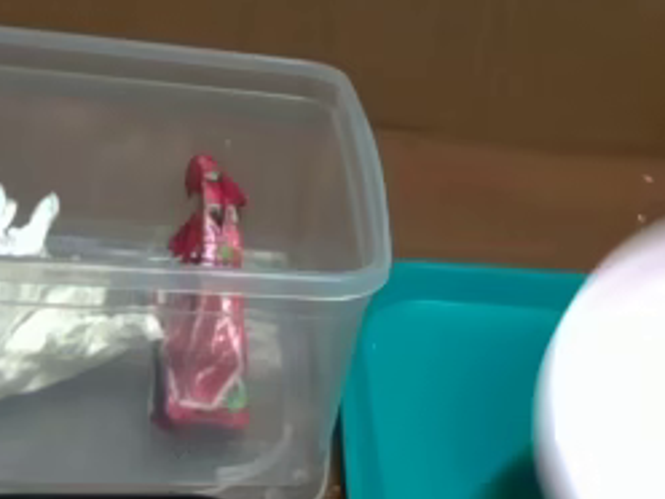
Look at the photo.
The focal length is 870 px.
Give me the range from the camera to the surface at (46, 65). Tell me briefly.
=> Seen from the camera, the surface at (46, 65) lies at a depth of 389mm.
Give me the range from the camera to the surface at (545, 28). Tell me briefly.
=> Seen from the camera, the surface at (545, 28) lies at a depth of 595mm.
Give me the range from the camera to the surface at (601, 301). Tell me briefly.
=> Seen from the camera, the surface at (601, 301) lies at a depth of 297mm.
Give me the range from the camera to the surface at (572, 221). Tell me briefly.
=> Seen from the camera, the surface at (572, 221) lies at a depth of 540mm.
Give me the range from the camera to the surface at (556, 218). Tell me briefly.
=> Seen from the camera, the surface at (556, 218) lies at a depth of 541mm.
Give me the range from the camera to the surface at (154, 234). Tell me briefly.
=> Seen from the camera, the surface at (154, 234) lies at a depth of 431mm.
